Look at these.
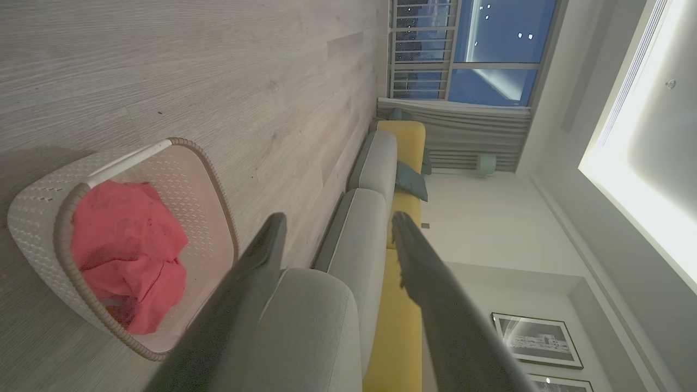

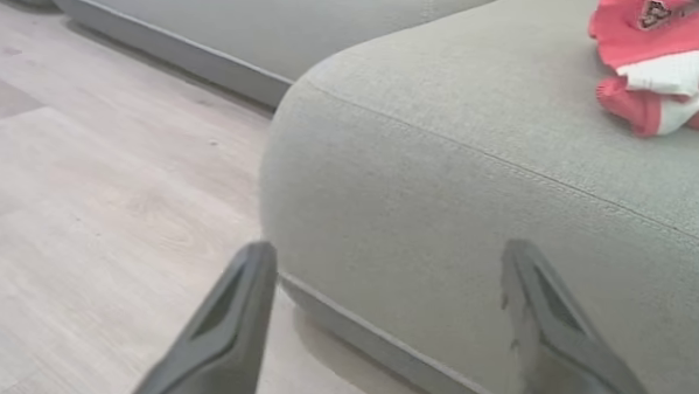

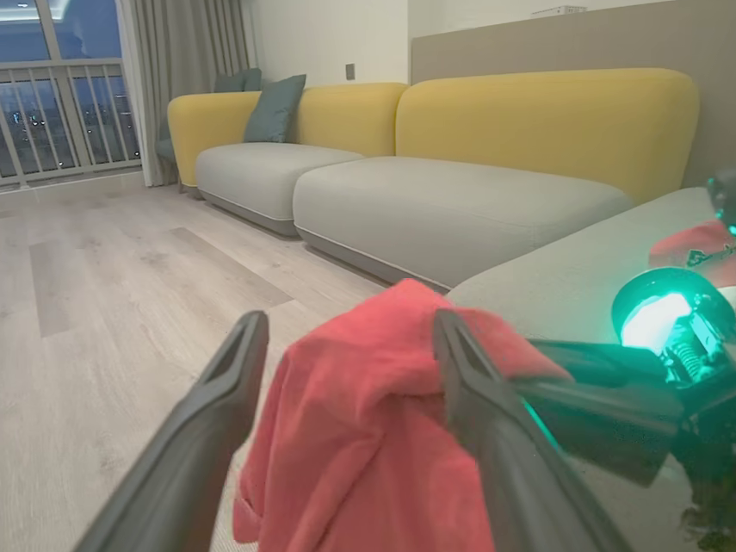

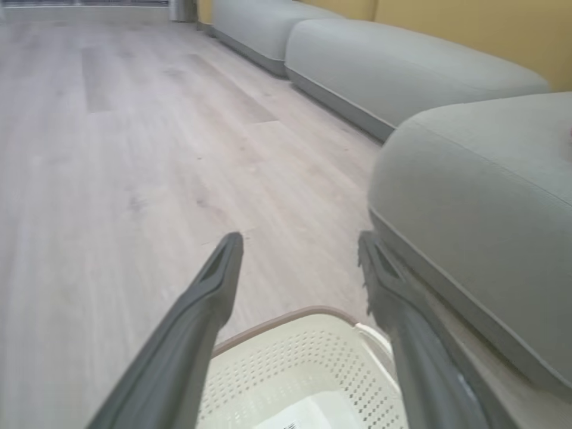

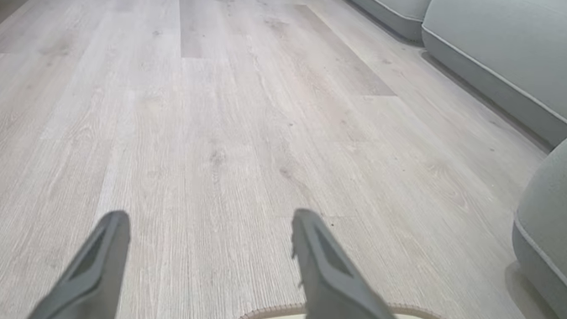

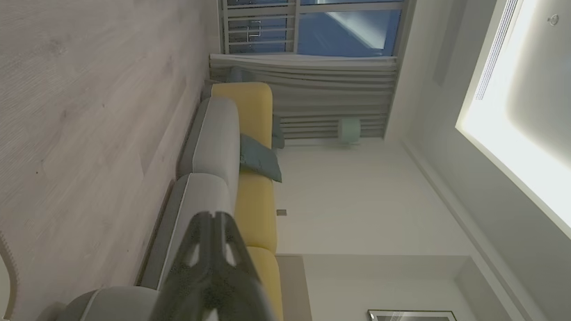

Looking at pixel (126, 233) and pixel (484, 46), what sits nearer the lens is pixel (126, 233).
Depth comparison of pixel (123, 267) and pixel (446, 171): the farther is pixel (446, 171).
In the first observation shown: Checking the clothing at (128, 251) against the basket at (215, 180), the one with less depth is the clothing.
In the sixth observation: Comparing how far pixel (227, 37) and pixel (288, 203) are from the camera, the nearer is pixel (288, 203).
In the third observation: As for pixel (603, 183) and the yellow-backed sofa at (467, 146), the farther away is the yellow-backed sofa at (467, 146).
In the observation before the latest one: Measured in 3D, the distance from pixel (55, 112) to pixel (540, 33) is 143 centimetres.
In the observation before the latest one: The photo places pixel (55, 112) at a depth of 111 centimetres.
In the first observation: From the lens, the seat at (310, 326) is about 69 centimetres away.
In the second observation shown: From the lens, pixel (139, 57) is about 149 centimetres away.
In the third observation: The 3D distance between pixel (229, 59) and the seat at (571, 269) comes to 387 centimetres.
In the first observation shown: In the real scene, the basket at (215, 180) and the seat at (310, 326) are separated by 46 centimetres, point to point.
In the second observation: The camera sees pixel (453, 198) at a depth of 50 centimetres.
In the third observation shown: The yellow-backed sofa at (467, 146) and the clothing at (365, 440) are 181 centimetres apart.
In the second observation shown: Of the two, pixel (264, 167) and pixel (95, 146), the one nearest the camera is pixel (264, 167).
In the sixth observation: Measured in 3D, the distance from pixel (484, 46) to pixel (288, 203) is 238 centimetres.
